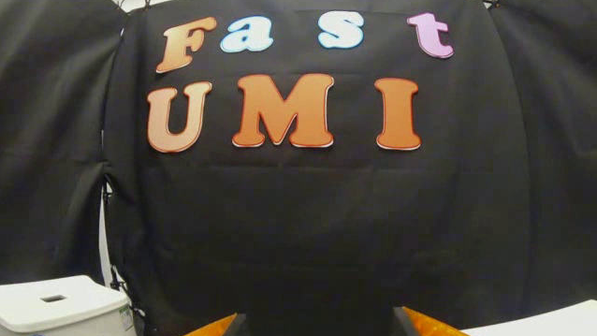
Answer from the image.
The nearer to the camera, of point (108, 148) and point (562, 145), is point (562, 145).
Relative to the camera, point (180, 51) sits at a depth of 53.3 inches.
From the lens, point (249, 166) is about 46.5 inches away.
